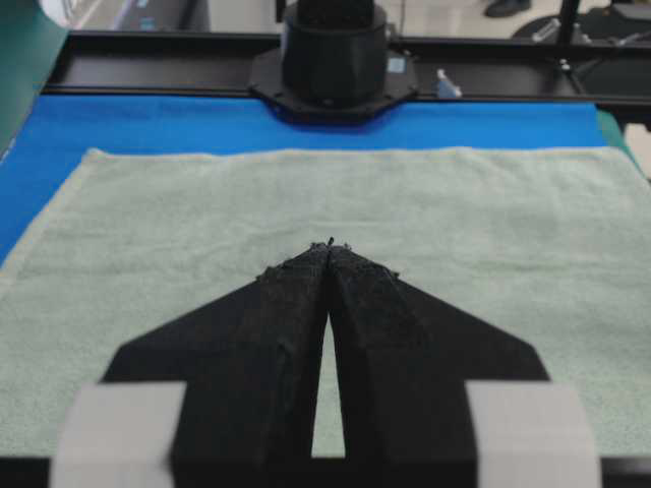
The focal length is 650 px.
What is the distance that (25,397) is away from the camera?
0.292 feet

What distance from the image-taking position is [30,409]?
8.9cm
